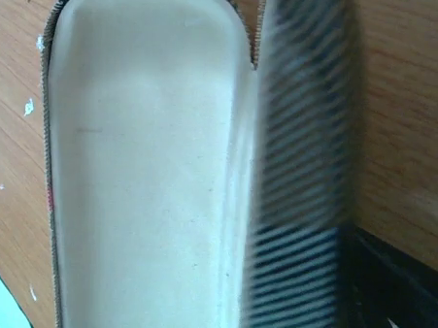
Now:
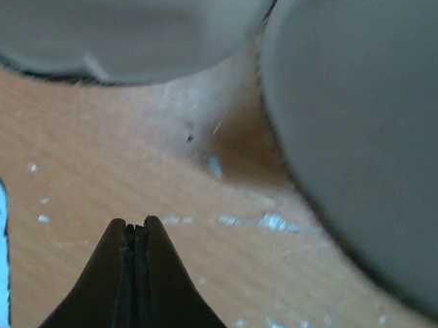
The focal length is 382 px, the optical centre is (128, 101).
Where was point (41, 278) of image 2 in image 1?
out of view
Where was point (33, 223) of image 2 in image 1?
out of view
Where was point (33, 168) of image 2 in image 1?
out of view
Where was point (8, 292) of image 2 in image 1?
out of view
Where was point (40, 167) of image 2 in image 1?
out of view
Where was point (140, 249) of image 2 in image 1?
on the gripper
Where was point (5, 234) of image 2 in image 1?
out of view
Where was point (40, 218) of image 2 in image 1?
out of view
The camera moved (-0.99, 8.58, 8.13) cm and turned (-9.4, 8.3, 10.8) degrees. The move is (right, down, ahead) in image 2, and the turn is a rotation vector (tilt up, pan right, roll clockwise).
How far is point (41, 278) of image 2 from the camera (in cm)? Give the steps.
Same point in image 1: out of view, so can't triangulate
Estimated depth ~ 18.9 cm
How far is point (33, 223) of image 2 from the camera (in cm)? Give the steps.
Same point in image 1: out of view, so can't triangulate
Estimated depth ~ 17.1 cm
